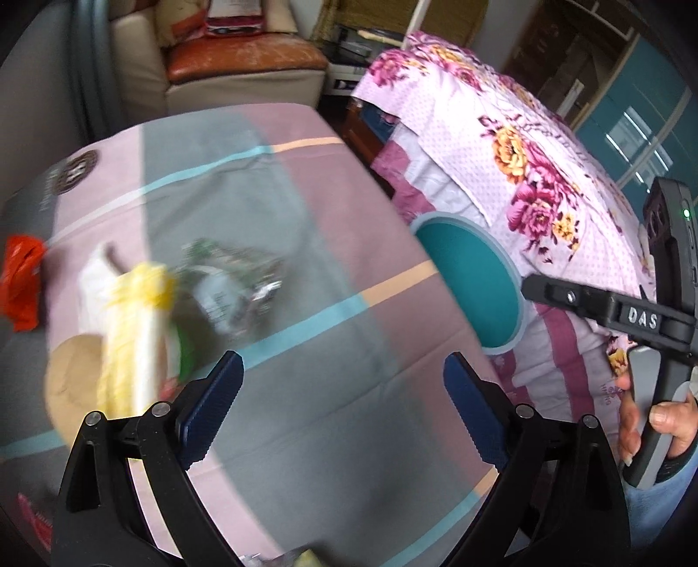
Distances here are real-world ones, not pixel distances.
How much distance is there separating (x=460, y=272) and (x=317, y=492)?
1.468 ft

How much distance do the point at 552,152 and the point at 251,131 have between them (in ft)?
1.99

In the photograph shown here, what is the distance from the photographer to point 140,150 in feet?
0.77

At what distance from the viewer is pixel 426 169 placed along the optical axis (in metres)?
0.56

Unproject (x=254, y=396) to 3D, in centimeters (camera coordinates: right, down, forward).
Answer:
(-5.9, 7.7, 16.6)

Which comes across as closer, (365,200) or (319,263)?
(319,263)

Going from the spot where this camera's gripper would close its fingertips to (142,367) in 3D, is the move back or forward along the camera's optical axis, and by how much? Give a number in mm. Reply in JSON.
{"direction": "back", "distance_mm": 26}

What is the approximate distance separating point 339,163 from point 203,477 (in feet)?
1.09

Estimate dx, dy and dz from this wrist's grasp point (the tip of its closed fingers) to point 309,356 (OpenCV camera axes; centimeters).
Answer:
(-2.4, 1.8, 5.8)

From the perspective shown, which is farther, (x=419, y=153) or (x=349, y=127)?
(x=349, y=127)

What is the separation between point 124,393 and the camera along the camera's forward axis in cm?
10.2

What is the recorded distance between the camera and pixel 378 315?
0.22 m

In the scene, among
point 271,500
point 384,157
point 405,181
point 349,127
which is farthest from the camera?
point 349,127

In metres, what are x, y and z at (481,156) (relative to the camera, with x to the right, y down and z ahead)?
(0.279, -0.255, 0.441)

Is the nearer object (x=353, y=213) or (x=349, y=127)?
(x=353, y=213)

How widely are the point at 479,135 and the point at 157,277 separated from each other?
0.57 meters

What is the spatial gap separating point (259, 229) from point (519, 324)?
0.37 metres

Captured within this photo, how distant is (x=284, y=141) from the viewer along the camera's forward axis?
0.958 ft

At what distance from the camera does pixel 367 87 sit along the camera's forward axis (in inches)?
24.41

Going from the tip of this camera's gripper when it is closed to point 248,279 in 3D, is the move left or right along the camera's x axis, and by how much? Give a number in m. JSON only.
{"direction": "left", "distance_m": 0.062}

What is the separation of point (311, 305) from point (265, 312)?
36 millimetres

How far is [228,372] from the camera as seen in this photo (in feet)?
0.30

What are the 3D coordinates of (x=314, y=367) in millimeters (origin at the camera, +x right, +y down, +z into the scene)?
(-20, 60, 186)

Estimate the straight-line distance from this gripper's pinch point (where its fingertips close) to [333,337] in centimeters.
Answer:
7.0

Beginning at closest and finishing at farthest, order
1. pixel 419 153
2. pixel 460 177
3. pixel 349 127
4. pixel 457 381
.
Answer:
pixel 457 381
pixel 460 177
pixel 419 153
pixel 349 127

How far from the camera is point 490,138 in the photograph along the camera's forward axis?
1.349 feet

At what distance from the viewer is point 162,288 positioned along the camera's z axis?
120mm
